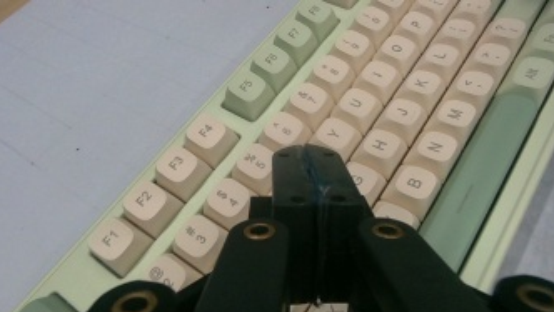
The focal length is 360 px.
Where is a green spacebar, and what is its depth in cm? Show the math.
Location: (454, 221)
Edge pixels: (455, 166), (500, 188)
Size in pixels = √((500 - 455)² + (188 - 166)²) = 50 px
True size ≈ 1.8 cm
Distance = focal length × true size / size in pixels = 360 × 1.8 / 50 = 13.0 cm
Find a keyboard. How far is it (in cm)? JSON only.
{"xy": [428, 85], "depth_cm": 15.6}
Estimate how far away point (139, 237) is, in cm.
13.8
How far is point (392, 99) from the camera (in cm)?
16.0
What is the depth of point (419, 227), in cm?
13.6
